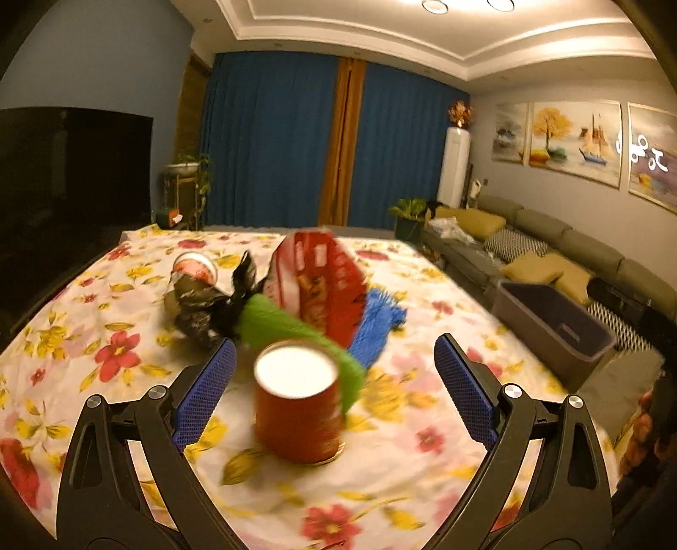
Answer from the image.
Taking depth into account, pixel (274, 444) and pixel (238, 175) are 3.3 m apart.
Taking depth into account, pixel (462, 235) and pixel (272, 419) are 2.6 m apart.
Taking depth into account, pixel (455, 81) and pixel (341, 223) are 2.7 m apart.
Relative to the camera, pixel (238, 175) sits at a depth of 3.0 m.
